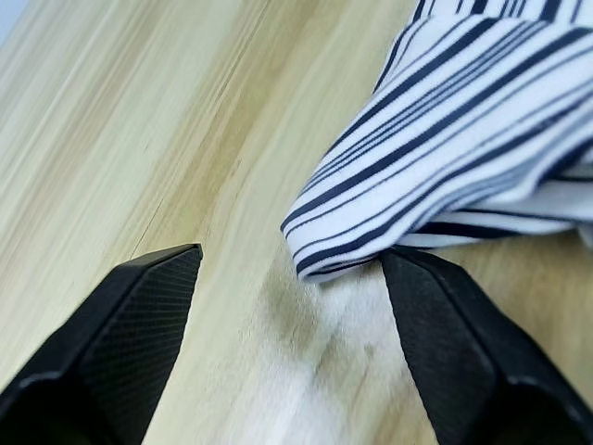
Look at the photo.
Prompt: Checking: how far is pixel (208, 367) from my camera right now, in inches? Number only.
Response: 4.6

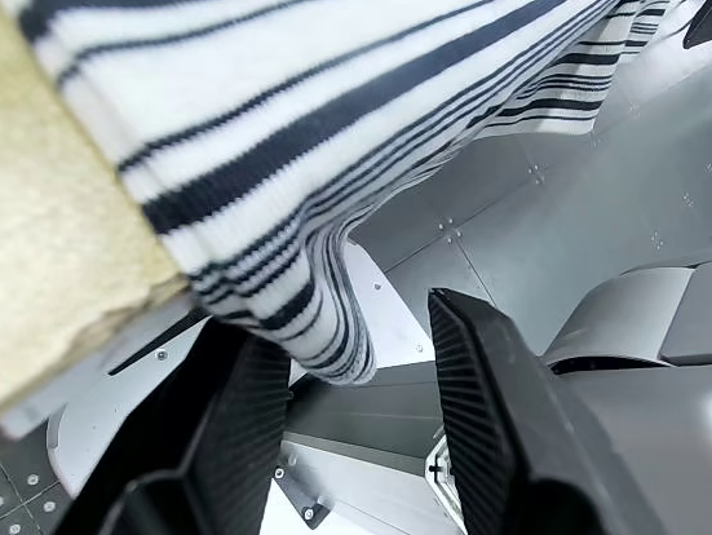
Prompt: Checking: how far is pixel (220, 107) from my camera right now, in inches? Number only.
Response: 2.1

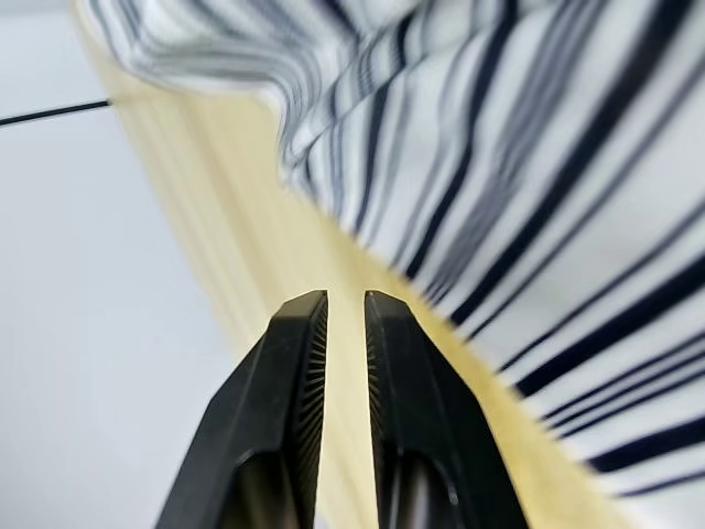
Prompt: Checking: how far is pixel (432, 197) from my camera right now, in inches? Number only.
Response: 3.7

